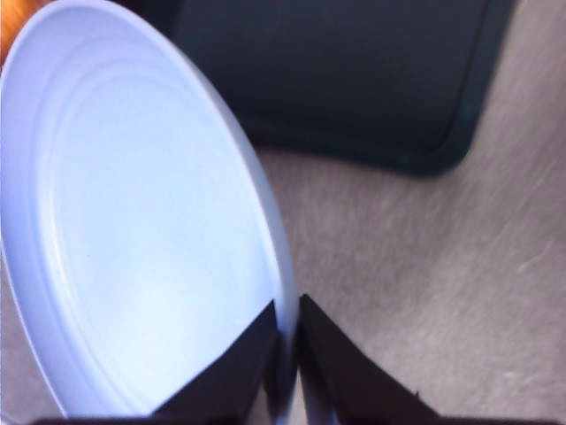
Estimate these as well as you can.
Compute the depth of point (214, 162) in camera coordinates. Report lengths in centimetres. 12.9
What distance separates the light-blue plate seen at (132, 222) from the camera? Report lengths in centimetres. 17.4
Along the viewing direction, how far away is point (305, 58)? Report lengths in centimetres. 26.5
